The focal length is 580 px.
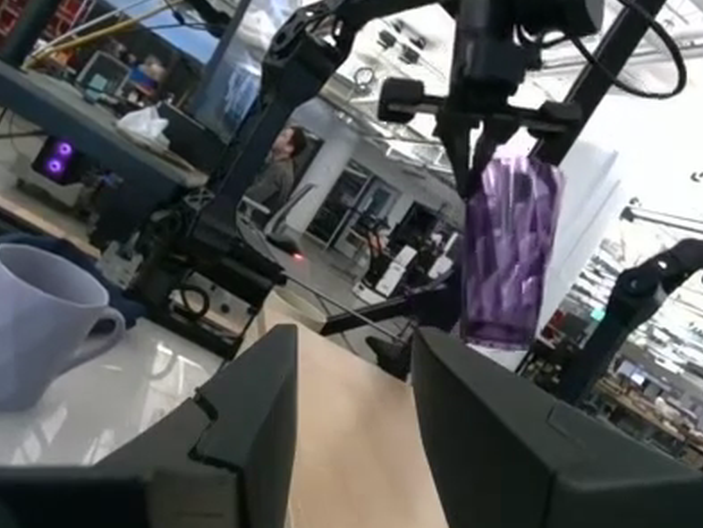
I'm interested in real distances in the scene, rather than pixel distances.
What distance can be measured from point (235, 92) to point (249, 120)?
0.318m

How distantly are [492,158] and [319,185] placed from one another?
12.388ft

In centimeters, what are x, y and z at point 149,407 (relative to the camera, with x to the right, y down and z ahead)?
(-18.3, 12.9, 51.3)

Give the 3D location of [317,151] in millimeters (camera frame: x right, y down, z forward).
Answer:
(-259, -835, 4262)

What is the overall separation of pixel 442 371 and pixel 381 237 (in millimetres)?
4211

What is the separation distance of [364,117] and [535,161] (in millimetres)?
3896

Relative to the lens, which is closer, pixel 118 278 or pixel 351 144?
pixel 118 278

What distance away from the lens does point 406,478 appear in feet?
1.078

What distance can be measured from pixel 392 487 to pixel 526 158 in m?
0.359

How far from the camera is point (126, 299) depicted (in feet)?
2.212

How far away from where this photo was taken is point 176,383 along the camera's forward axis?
0.582 meters

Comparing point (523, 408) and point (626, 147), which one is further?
point (626, 147)

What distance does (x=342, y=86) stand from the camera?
14.170 ft

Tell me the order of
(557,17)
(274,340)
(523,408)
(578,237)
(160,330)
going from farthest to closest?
(578,237)
(160,330)
(557,17)
(274,340)
(523,408)

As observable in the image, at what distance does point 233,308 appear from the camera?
2.558 feet

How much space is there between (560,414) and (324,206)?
425.2 centimetres

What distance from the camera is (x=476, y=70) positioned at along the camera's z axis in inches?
20.61

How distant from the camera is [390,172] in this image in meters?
4.380

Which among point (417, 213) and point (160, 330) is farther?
point (417, 213)

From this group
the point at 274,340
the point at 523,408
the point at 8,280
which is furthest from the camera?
the point at 8,280

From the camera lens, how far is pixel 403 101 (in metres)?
0.565

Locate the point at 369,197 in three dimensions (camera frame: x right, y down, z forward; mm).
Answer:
(123, -495, 4330)

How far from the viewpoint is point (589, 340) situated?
2.855ft
